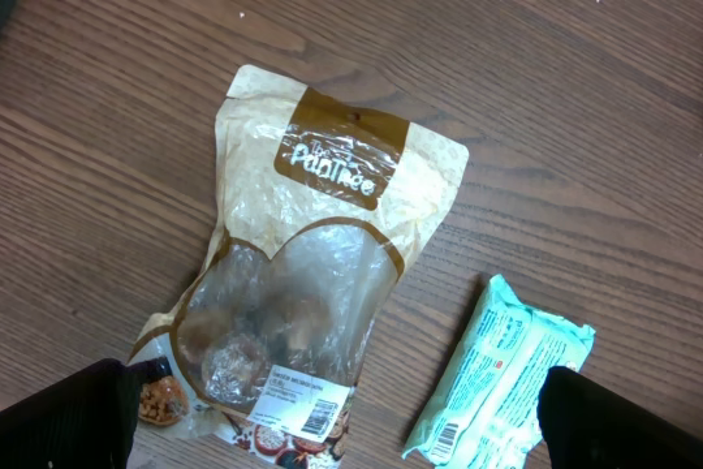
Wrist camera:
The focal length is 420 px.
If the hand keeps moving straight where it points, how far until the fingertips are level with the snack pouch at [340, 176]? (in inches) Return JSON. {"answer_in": 6.7}
